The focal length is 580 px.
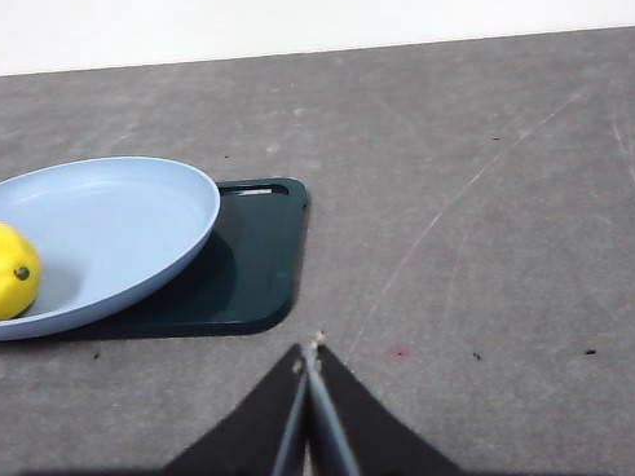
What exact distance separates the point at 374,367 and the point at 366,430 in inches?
7.83

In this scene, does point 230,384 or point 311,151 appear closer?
point 230,384

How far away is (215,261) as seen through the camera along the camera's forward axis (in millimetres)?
364

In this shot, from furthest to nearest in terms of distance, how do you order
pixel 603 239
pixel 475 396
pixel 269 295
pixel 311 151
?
pixel 311 151
pixel 603 239
pixel 269 295
pixel 475 396

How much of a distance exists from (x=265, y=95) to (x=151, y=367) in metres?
0.393

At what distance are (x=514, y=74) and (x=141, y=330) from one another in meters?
0.470

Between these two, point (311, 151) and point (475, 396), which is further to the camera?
point (311, 151)

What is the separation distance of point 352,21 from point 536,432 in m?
0.593

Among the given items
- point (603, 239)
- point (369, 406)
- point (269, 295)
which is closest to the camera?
point (369, 406)

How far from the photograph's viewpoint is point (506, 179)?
428mm

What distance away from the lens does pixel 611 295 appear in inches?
12.38

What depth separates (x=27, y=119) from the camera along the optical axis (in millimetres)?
619

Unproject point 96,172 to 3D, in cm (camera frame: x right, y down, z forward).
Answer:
(-16.6, -4.9, 43.8)

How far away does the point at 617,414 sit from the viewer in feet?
0.827

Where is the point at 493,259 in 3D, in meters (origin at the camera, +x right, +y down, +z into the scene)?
(0.105, 0.013, 0.350)

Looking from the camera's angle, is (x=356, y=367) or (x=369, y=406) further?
(x=356, y=367)

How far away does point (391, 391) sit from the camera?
0.272 meters

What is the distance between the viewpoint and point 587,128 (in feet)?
1.592

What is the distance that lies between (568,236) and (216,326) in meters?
0.220

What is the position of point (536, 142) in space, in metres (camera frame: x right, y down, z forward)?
(0.175, -0.076, 0.473)

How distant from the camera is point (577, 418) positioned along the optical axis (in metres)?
0.252

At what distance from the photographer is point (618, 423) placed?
0.248 m

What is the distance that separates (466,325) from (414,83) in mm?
373
